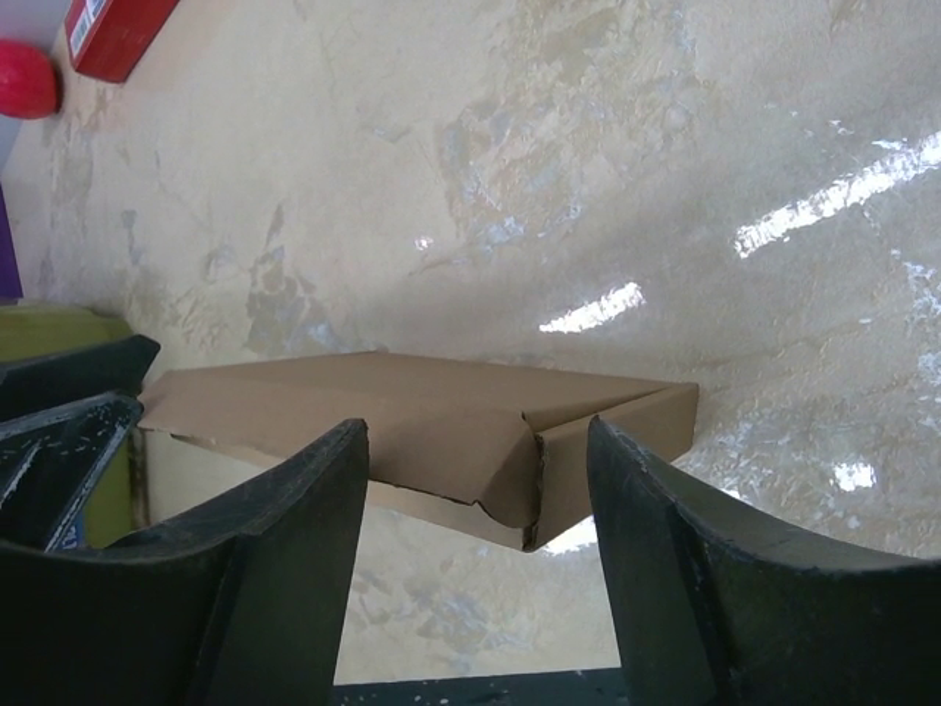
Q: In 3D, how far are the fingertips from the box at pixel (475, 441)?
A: 0.003 metres
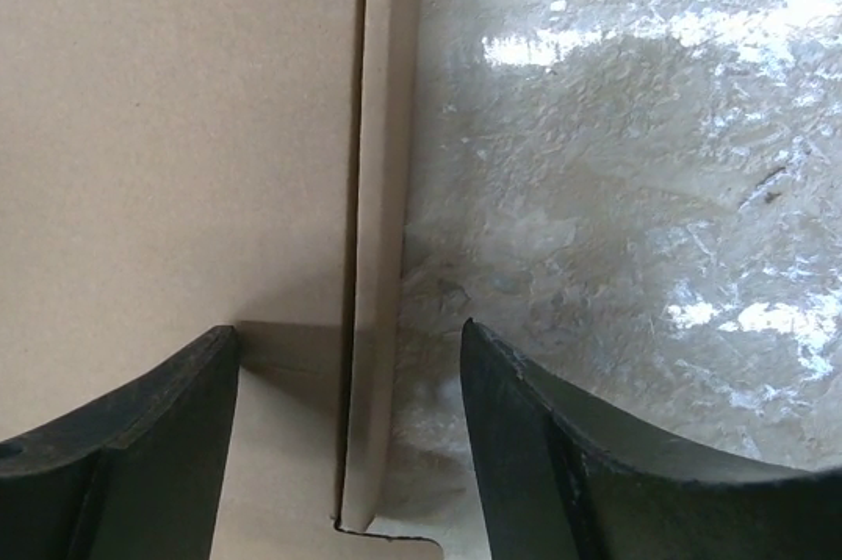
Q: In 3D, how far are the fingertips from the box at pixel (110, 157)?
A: 0.072 metres
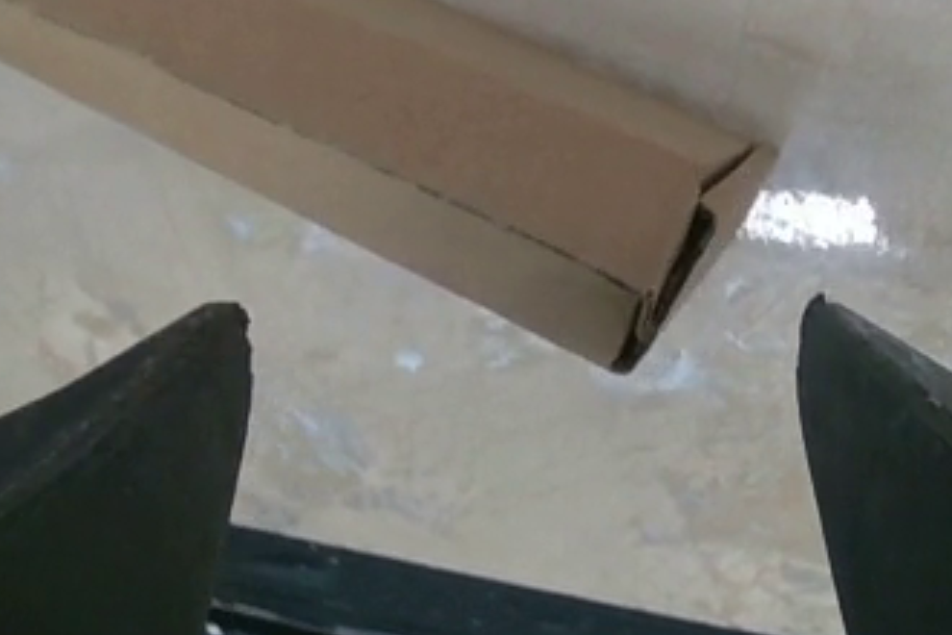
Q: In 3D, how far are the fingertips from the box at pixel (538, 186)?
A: 0.032 metres
